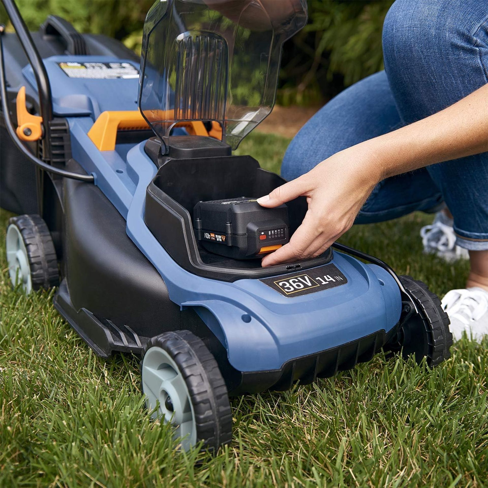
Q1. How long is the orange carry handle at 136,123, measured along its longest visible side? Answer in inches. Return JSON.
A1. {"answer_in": 7.4}

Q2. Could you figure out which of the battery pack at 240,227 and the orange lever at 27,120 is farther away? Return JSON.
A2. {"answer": "orange lever"}

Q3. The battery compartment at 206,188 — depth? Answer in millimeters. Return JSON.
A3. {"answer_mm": 1164}

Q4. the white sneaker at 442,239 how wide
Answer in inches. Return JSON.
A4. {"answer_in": 3.2}

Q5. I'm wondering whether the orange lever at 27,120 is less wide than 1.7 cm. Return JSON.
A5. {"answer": false}

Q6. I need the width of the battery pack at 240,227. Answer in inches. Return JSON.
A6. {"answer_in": 3.0}

